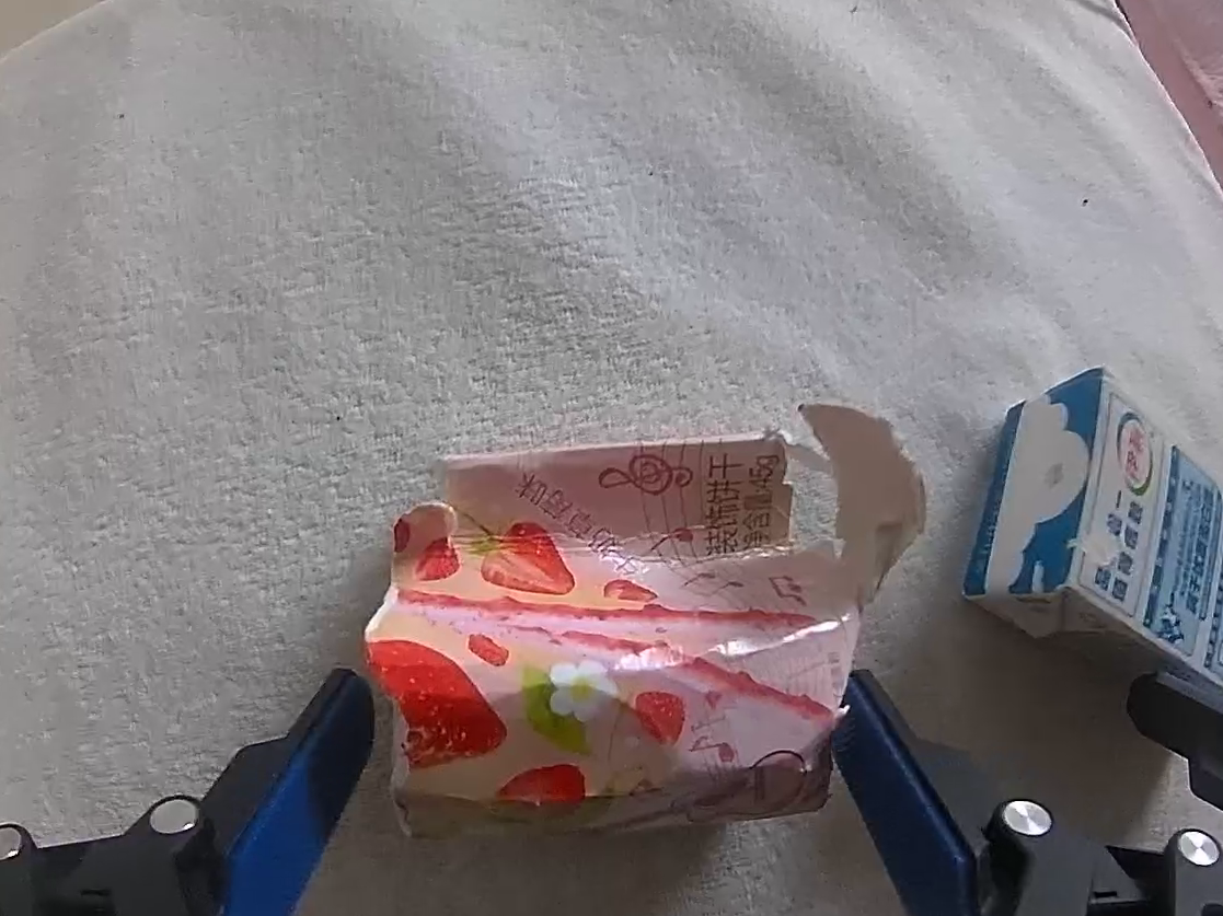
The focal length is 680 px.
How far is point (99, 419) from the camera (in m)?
0.121
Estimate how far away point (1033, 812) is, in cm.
6.6
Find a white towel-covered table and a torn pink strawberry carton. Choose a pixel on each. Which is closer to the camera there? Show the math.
White towel-covered table: at (493, 205), depth ~ 13.9 cm
Torn pink strawberry carton: at (603, 644), depth ~ 9.4 cm
Depths: 9.4 < 13.9
Closer to the camera: torn pink strawberry carton
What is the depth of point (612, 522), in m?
0.109
